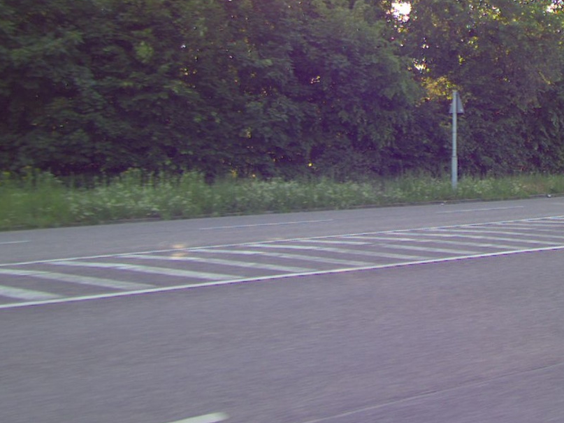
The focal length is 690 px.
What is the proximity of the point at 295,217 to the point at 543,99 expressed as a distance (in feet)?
68.3

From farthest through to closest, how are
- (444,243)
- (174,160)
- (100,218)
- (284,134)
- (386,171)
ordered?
(386,171)
(284,134)
(174,160)
(100,218)
(444,243)

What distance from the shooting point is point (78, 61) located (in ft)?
73.6

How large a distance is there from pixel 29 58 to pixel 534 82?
19.3 meters

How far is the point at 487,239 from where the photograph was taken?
996 centimetres

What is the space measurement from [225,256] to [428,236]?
3173 mm

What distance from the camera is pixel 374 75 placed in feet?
85.3

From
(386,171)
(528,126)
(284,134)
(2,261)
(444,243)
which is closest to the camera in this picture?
(2,261)

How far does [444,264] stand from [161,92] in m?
15.5

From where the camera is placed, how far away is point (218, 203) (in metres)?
18.2

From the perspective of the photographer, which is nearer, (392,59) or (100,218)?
(100,218)

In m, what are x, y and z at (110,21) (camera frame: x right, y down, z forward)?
(-5.37, -5.81, 22.34)

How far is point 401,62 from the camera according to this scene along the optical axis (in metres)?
24.6

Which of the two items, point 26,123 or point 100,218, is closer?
point 100,218

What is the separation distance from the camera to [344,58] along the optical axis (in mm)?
23690

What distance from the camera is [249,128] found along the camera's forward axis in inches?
930

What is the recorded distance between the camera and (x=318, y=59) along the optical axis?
24717 mm

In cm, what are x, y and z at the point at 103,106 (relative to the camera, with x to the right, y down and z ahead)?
(-559, -324, 2269)

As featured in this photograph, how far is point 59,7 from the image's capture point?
70.9 ft

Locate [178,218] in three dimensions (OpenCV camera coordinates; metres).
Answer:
(-2.29, 0.12, 16.16)

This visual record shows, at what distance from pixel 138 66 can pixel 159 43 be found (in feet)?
3.16

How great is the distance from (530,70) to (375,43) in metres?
8.01
